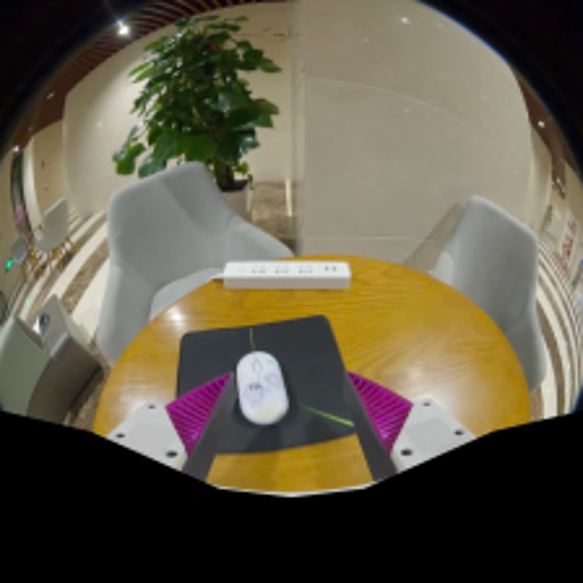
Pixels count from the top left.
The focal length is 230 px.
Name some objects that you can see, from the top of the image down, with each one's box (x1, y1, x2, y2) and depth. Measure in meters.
- gray chair: [96, 161, 292, 362], 0.831 m
- white power strip: [221, 260, 351, 289], 0.410 m
- black mouse pad: [177, 315, 354, 453], 0.323 m
- white computer mouse: [237, 351, 289, 424], 0.275 m

